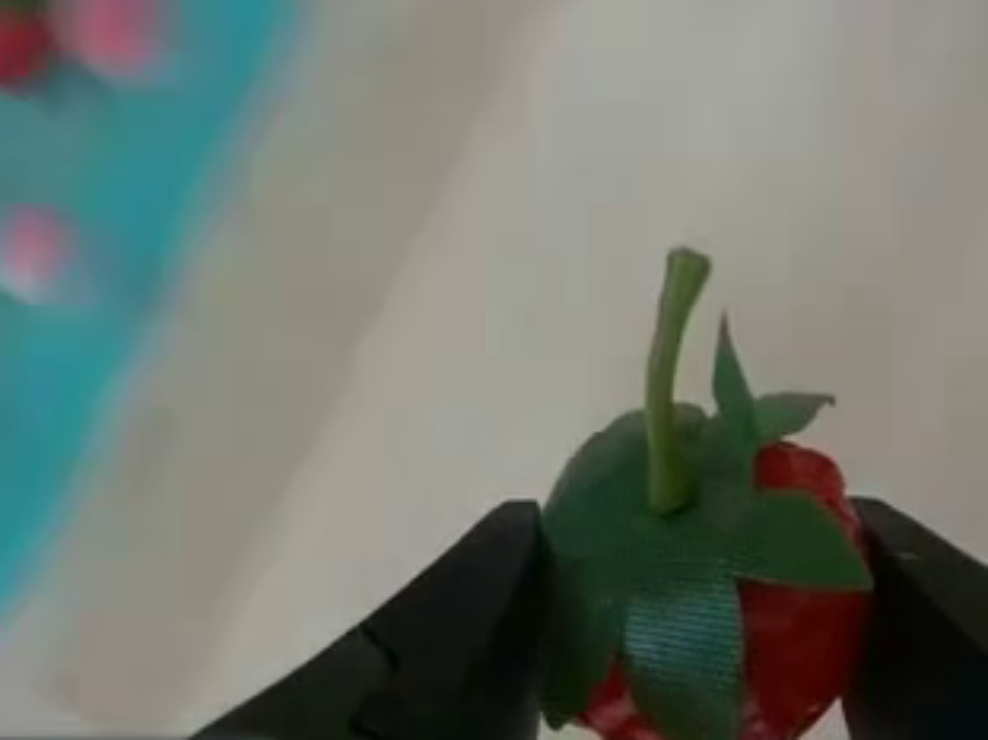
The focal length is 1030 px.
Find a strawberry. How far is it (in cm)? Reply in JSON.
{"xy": [713, 585], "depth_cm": 8.6}
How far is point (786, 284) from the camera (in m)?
0.29
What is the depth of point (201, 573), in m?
0.32
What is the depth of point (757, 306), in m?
0.29
